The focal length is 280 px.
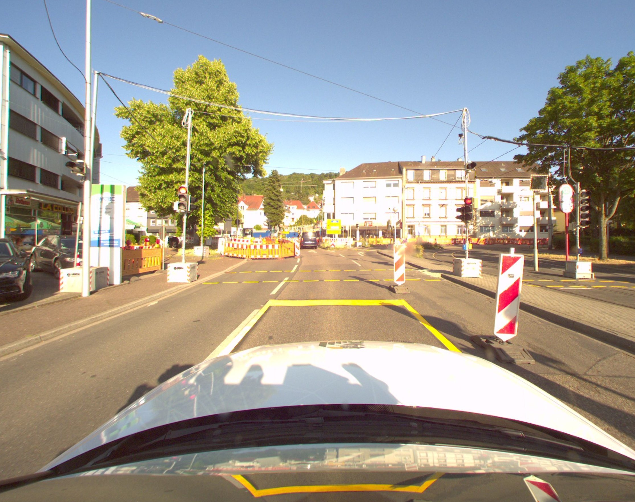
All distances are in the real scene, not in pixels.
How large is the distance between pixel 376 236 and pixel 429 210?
11494 millimetres

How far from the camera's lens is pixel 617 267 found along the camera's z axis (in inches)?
486

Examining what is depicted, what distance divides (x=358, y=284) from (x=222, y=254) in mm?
14574

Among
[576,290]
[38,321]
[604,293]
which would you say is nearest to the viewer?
[38,321]

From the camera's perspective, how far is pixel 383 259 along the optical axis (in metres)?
17.3

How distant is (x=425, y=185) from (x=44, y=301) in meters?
51.1

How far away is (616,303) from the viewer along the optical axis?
231 inches

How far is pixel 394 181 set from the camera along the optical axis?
4979cm

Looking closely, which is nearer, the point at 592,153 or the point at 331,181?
the point at 592,153

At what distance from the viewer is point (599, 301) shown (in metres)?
5.70

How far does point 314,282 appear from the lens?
30.0 feet

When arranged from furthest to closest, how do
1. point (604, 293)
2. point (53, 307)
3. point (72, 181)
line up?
point (72, 181)
point (604, 293)
point (53, 307)

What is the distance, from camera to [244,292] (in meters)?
7.85

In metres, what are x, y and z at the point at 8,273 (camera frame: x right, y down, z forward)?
(-6.70, 0.46, 6.62)

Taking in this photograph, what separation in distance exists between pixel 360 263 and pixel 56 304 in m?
11.6

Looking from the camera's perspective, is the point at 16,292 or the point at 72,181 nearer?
the point at 16,292

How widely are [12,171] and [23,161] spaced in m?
0.81

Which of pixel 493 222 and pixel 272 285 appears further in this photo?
pixel 493 222

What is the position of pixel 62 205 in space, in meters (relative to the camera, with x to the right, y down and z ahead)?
(-16.78, -3.01, 19.51)

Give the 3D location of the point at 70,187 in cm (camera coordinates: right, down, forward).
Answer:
(-2119, -545, 2536)

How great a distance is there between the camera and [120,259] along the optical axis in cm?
909

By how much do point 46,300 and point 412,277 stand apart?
10.0 m

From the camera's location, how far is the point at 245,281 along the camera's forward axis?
31.9ft
